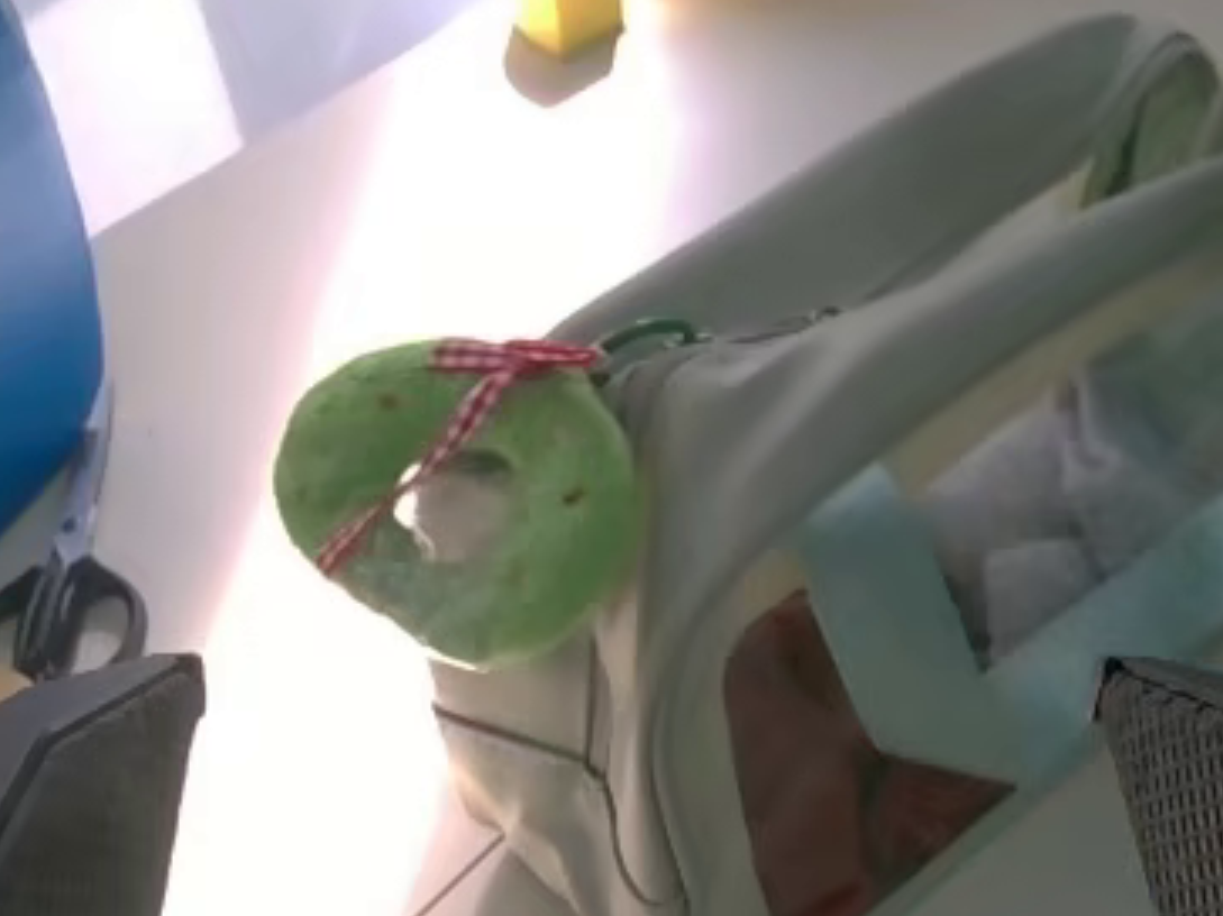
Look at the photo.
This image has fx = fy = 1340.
Edge to edge, how wide is the green plush keychain near column 503, row 432?
A: 6.2cm B: 3.6cm C: 10.7cm
Answer: A: 6.2cm
Report the depth value at the green plush keychain near column 503, row 432.
A: 35.5cm B: 23.2cm C: 15.2cm D: 9.9cm
Answer: B: 23.2cm
